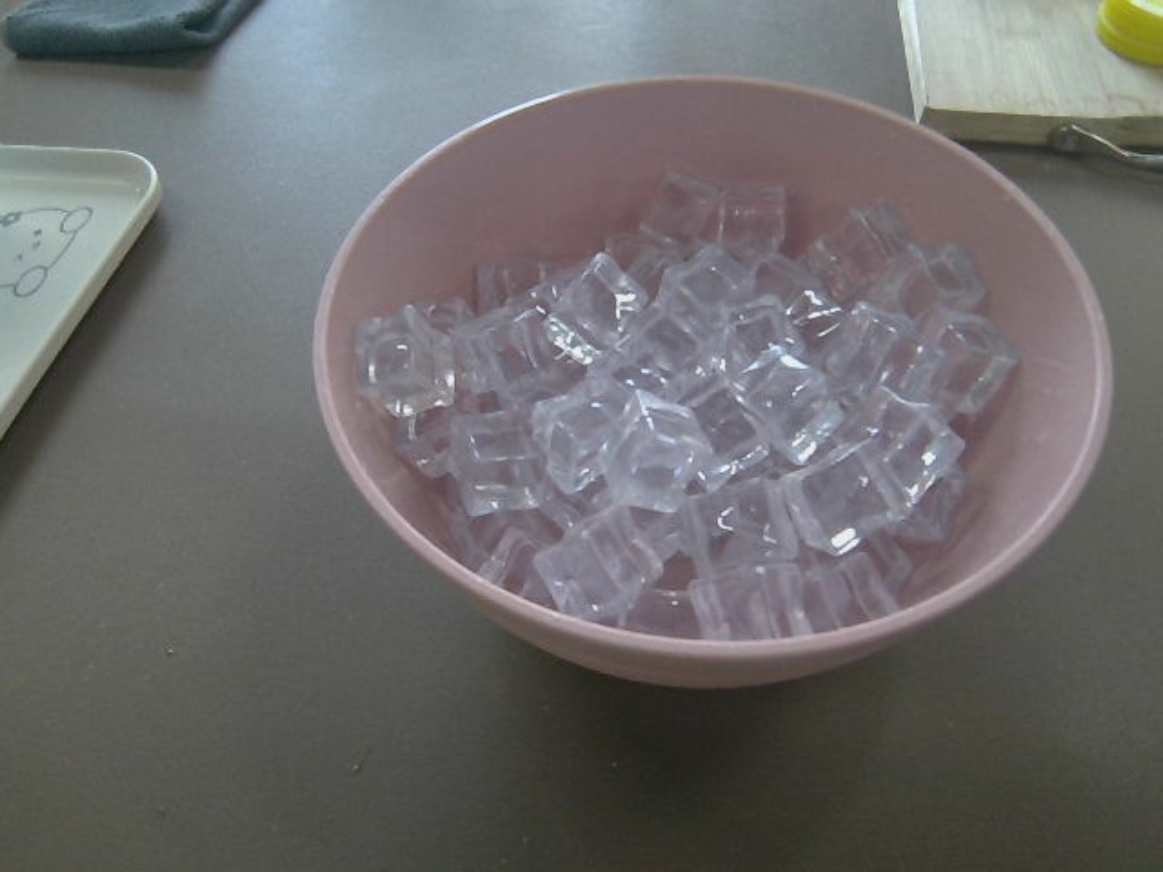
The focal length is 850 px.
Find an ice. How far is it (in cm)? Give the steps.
Position in the image: (406, 373)
Endpoints: (402, 308), (407, 415)
Apparent size = √((407 − 402)² + (415 − 308)²) = 107 px
Physical size ≈ 3.1 cm
Depth = focal length × physical size / apparent size = 850 × 3.1 / 107 = 24.6 cm
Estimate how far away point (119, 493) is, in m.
0.312
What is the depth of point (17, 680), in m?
0.272
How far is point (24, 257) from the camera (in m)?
0.387
